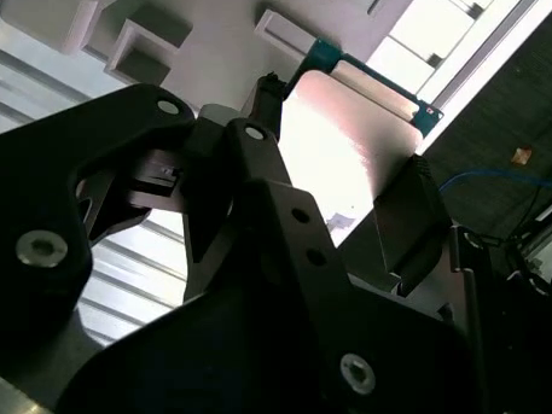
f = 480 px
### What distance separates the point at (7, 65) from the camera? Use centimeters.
Depth: 32.7 centimeters.

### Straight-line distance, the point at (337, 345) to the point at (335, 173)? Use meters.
Roughly 0.094 meters in a straight line.

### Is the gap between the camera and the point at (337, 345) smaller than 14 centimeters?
yes

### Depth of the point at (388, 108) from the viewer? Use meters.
The depth is 0.153 meters.

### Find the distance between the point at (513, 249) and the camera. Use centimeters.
The depth is 130.4 centimeters.

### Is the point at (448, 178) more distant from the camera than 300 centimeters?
no

